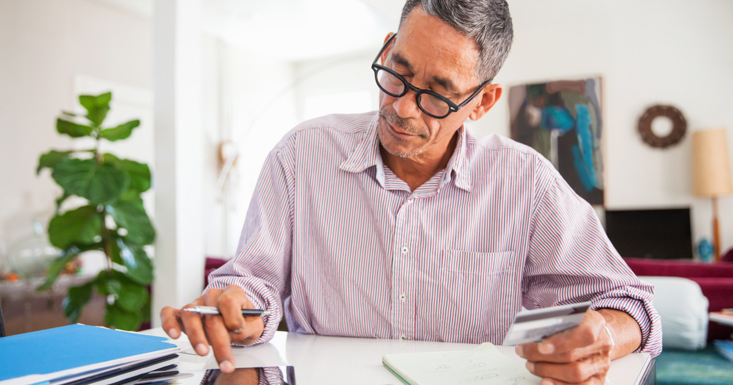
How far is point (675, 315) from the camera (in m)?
1.708
